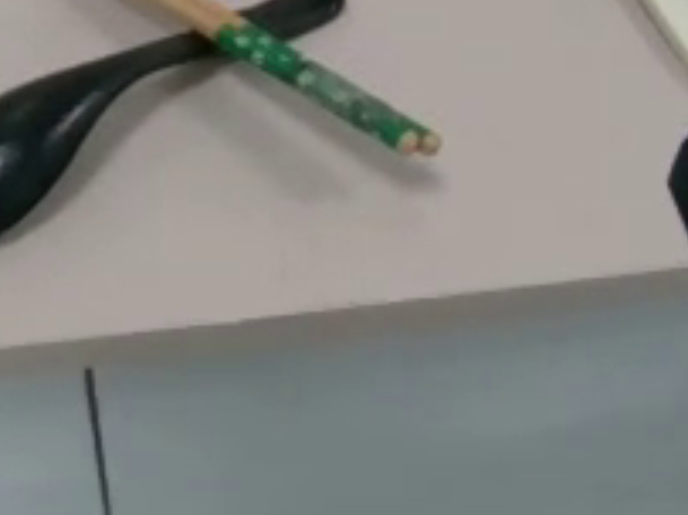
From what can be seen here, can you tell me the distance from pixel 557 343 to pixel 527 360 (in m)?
0.01

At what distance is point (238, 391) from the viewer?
1.148 feet

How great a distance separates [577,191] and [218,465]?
0.539ft

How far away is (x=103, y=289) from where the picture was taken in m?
0.29

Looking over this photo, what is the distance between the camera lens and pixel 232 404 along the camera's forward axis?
359mm

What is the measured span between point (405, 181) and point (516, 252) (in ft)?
0.13

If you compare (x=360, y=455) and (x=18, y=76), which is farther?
(x=360, y=455)

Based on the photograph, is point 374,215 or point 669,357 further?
point 669,357

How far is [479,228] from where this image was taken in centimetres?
32.3

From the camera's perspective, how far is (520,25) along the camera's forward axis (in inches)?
14.79

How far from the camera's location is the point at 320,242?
312mm

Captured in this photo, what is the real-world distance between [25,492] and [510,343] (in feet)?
0.59

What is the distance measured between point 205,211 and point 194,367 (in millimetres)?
49

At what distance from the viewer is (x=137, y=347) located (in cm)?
29.0

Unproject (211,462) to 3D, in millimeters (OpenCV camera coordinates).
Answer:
(-49, 74, 399)

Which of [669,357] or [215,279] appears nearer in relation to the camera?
[215,279]

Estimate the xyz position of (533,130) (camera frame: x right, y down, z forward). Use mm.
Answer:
(56, -40, 348)

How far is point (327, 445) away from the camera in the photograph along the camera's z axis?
40.5cm

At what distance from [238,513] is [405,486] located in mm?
69

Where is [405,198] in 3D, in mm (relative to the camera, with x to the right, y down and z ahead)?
(16, -18, 326)

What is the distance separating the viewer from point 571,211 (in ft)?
1.08
